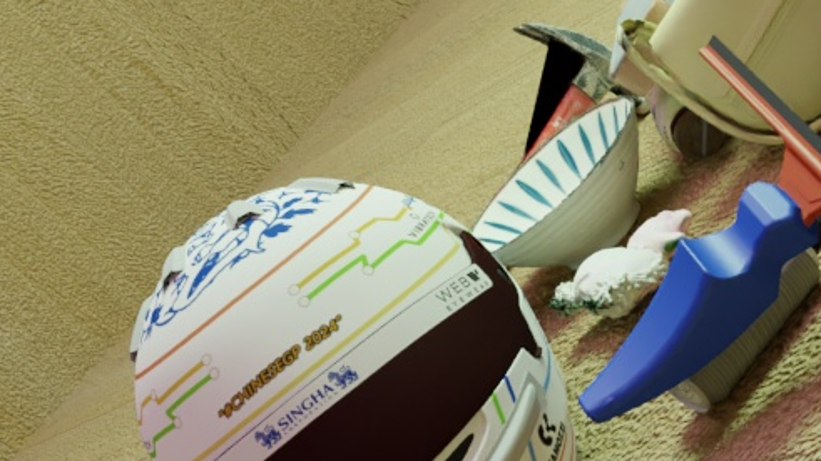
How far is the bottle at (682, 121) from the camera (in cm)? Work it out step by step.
Endpoints: (647, 94), (723, 148)
True span ≈ 7.3 cm
Span in the image = √((723 - 647)² + (148 - 94)²) = 93 px
Focal length ≈ 1530 px
Distance from the camera = focal length · true span / span in the image = 1530 · 7.3 / 93 = 120.1 cm
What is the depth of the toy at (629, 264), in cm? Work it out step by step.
Endpoints: (577, 312), (688, 209)
True span ≈ 10.2 cm
Span in the image = √((688 - 577)² + (312 - 209)²) = 151 px
Distance from the camera = focal length · true span / span in the image = 1530 · 10.2 / 151 = 103.4 cm
